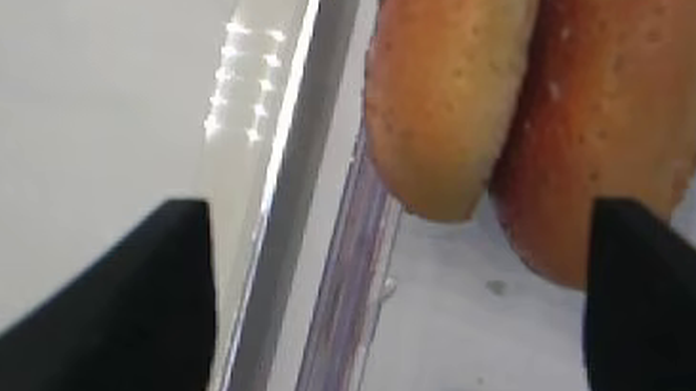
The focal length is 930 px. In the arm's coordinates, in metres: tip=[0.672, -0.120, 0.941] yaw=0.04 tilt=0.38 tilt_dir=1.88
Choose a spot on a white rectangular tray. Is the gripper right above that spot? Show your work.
White rectangular tray: at (50, 0)
Where the gripper would land: (431, 189)
Gap right in the picture ≈ -0.119 m
Gap up in the picture ≈ 0.043 m
Picture right, in the arm's axes = (cos(yaw), sin(yaw)) = (cos(0.04), sin(0.04)) = (0.999, 0.040)
Picture up, in the arm's axes = (-sin(yaw), cos(yaw)) = (-0.040, 0.999)
Move = gap right × picture right + gap up × picture up = -0.119 × (0.999, 0.040) + 0.043 × (-0.040, 0.999) = (-0.121, 0.038) m
New position = tip + move = (0.672, -0.120) + (-0.121, 0.038) = (0.551, -0.082) m
Length of the move = √((-0.121)² + 0.038²) = 0.127 m
Lined up (within 0.02 m)? 0.127 ≥ 0.02, so no
